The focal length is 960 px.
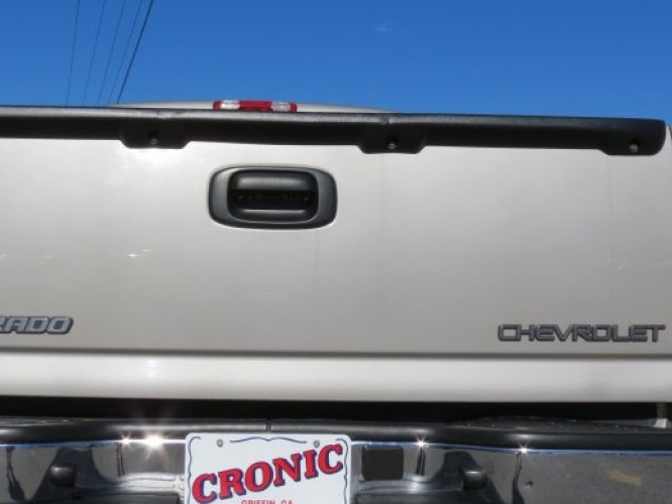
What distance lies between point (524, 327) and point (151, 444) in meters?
0.96

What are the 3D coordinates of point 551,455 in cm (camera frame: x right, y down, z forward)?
(49, 47, 226)

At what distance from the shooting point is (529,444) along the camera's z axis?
2253 mm

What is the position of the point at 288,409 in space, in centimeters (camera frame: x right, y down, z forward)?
(-12, 40, 244)

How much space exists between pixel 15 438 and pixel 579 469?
130 cm

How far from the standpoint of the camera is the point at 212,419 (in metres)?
2.35

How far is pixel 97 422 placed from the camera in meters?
2.25

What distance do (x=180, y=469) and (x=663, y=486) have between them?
1137 millimetres

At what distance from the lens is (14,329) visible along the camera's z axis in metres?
2.29

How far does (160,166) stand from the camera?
2368 millimetres

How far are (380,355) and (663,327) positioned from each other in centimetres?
71

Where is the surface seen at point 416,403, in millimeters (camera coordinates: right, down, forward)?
(201, 383, 2450)

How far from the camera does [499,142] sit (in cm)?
248

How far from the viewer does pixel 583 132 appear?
2481 millimetres

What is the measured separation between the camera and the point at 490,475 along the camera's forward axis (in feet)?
7.52

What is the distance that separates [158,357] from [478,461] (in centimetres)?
81

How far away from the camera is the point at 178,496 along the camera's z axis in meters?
2.26

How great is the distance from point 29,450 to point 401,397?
90 centimetres
